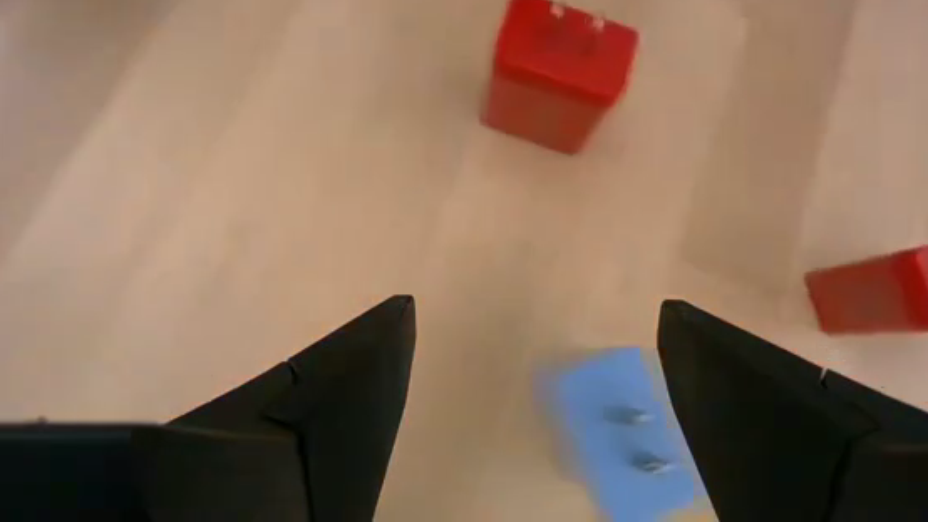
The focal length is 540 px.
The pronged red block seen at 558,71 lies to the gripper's right.
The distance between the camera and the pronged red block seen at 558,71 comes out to 17.6 cm.
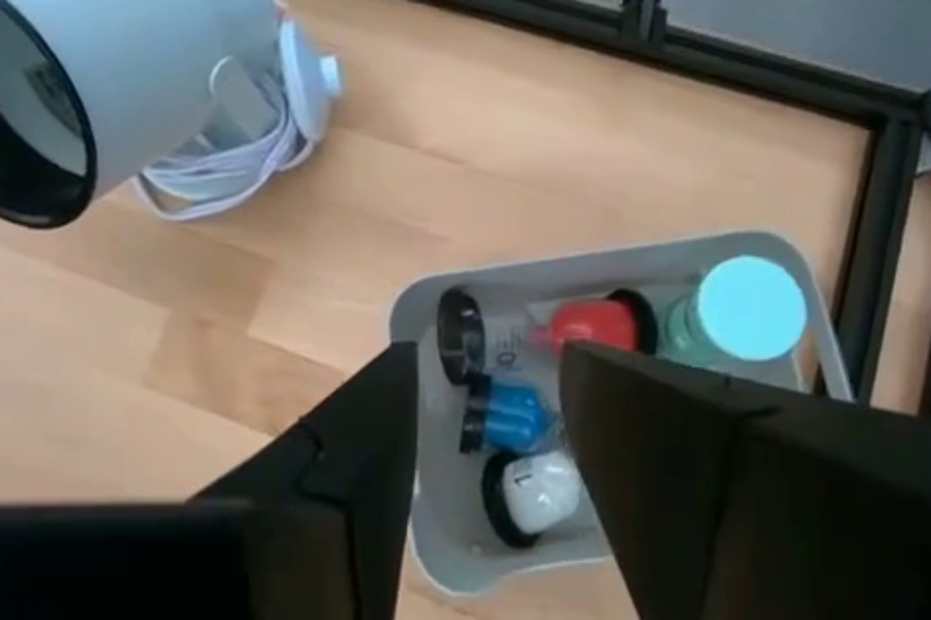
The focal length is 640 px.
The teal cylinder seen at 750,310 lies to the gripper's right.
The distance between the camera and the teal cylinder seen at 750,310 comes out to 26.4 cm.
